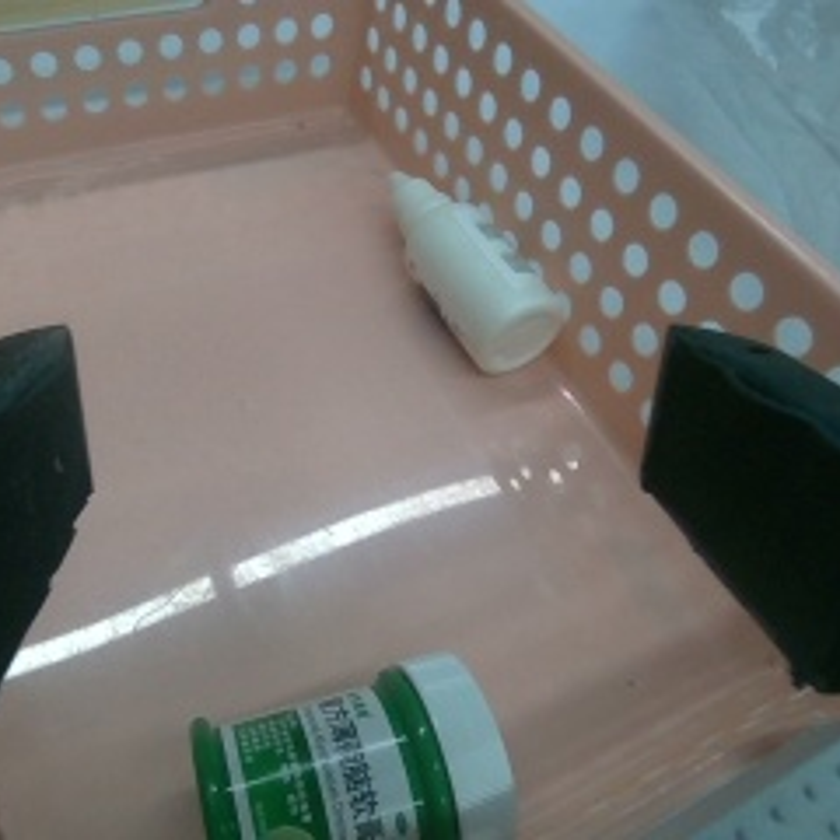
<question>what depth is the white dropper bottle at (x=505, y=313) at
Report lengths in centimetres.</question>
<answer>22.0 centimetres, roughly.</answer>
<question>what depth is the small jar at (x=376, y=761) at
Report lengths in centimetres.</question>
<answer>14.0 centimetres, roughly.</answer>
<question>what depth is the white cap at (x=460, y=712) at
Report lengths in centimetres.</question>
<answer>14.4 centimetres, roughly.</answer>
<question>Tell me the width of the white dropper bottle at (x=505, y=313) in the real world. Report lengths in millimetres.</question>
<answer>Approximately 28 millimetres.</answer>
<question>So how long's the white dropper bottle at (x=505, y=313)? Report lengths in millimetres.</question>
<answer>I'd guess 71 millimetres.</answer>
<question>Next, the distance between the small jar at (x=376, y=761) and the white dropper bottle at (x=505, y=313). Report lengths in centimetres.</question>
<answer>Around 13.1 centimetres.</answer>
